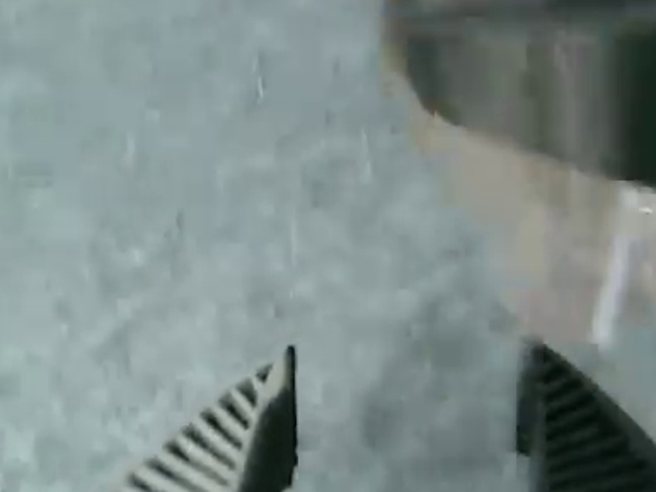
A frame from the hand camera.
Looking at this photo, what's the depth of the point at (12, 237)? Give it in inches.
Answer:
11.0
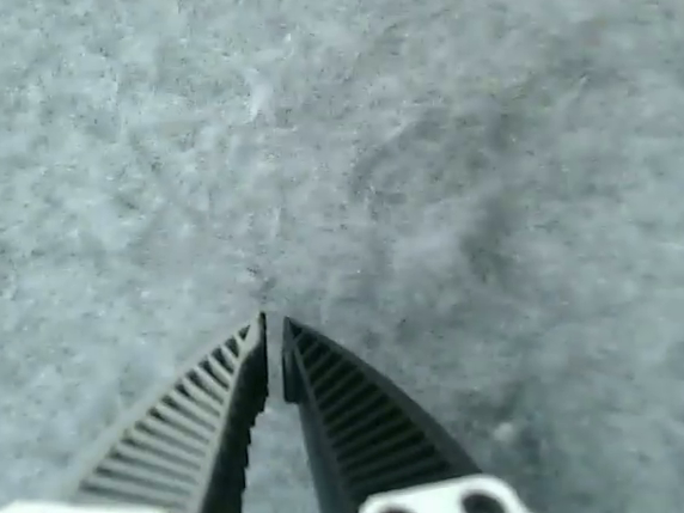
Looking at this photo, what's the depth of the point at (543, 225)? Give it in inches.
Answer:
5.8
